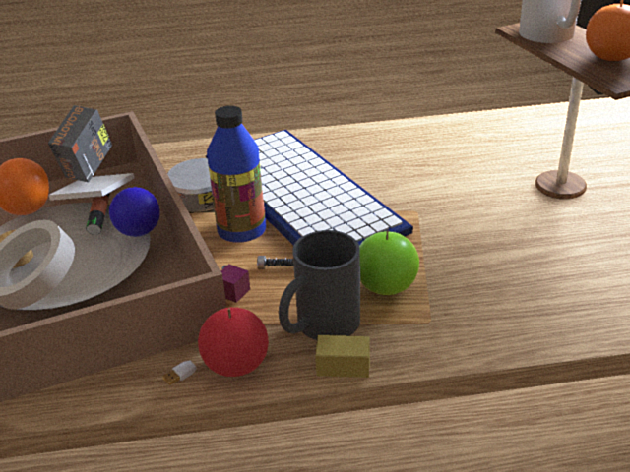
Q: For this image, determine the depth of the block seen at (235, 282). In cm, please.
A: 83.1 centimeters
Q: am i right that point (537, 413) is further from camera than point (588, 360)
Write 1 for yes and 0 for no.
A: 1
Q: Say the depth of the battery seen at (97, 214). In cm, please.
A: 93.2 centimeters
Q: From this vantage point, how far off is point (389, 147)? In cm, please.
A: 111.2 centimeters
Q: I want to know how far point (587, 440) is from the camera. In cm, please.
A: 147.3 centimeters
Q: Tell me the distance from the viewpoint to point (590, 70). In cm, please.
A: 85.9 centimeters
